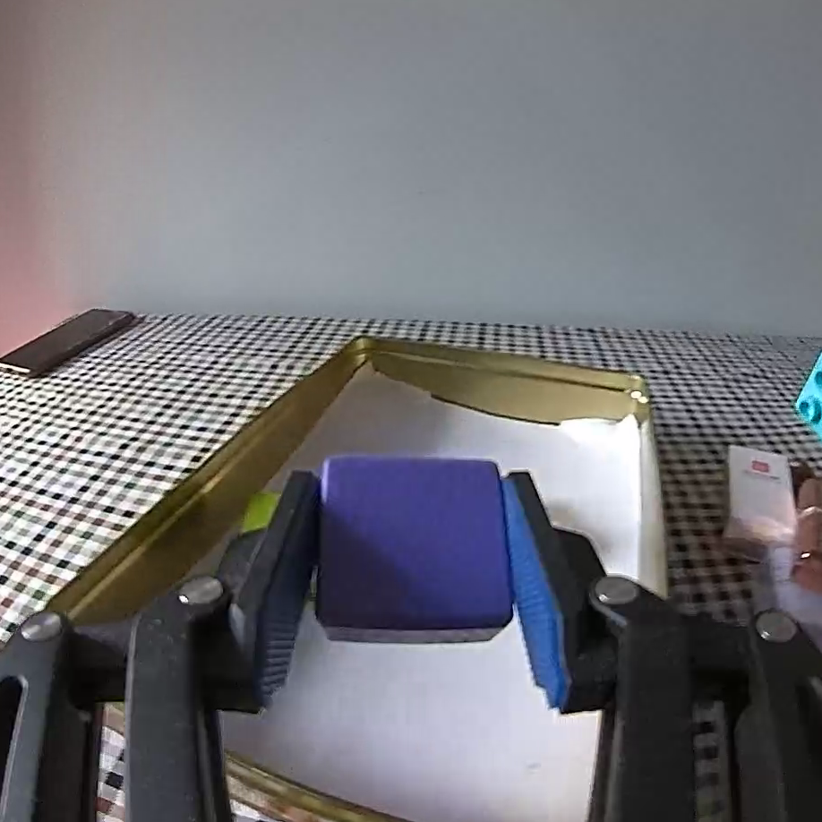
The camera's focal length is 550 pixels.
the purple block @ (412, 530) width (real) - 0.036 metres.
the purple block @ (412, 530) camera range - 0.102 metres.
